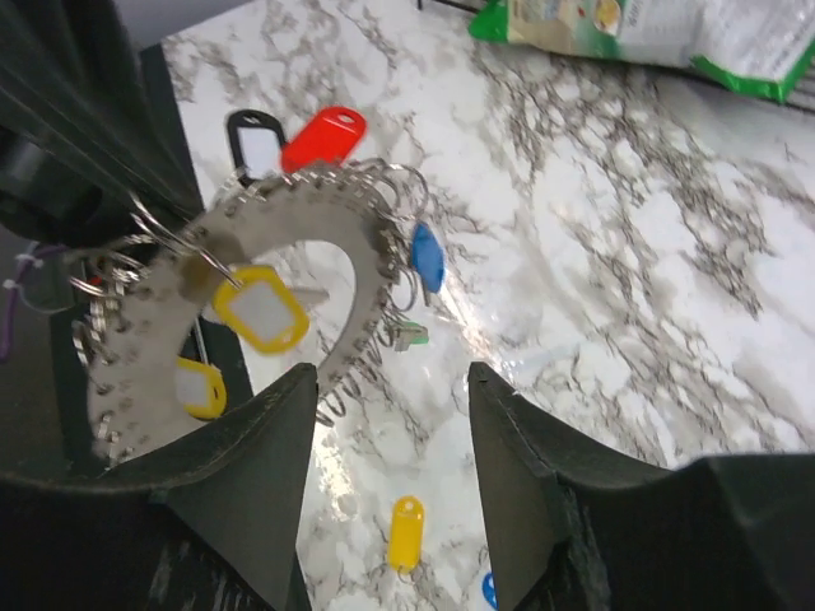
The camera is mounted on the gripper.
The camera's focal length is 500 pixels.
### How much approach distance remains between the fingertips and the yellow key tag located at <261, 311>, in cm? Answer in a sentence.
The along-axis distance from the fingertips to the yellow key tag located at <261, 311> works out to 2.3 cm.

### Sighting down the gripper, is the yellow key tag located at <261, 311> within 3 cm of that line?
No

